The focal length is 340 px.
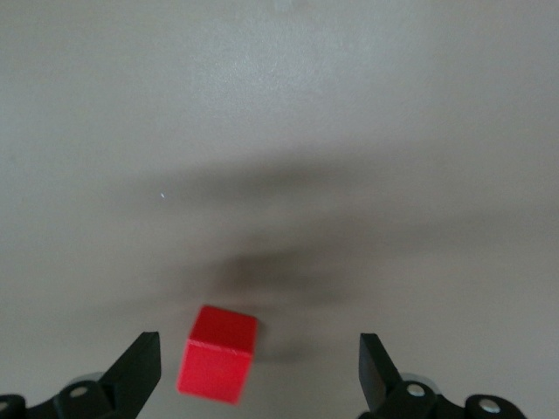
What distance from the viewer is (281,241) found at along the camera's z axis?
0.863 ft

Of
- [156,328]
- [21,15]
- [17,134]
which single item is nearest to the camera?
[21,15]

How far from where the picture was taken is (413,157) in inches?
9.68

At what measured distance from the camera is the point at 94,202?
25.2 centimetres

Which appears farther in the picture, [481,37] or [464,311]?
[464,311]

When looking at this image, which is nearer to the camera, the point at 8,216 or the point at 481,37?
the point at 481,37

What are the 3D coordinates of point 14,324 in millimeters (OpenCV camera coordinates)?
(-224, 93, 280)

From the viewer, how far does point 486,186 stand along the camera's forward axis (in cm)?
25.3

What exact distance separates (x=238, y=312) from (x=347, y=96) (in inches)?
7.34

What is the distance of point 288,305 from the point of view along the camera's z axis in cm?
27.9

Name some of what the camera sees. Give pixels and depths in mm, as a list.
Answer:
- red block (219, 353): 233 mm

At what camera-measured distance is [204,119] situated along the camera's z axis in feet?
0.775

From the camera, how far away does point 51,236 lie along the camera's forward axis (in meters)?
0.259

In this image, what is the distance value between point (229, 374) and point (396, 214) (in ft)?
0.555

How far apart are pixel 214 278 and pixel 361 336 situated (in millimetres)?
153

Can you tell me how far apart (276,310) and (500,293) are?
0.187m

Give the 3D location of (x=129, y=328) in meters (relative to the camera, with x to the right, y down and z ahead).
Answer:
(-0.128, 0.097, 0.282)

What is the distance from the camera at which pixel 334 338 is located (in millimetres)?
288
